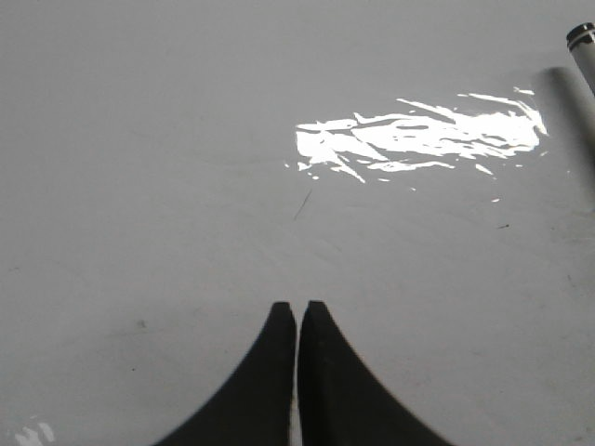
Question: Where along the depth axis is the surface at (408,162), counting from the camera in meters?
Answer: 0.221

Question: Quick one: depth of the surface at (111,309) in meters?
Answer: 0.186

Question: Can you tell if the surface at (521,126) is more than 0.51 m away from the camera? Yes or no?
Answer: No.

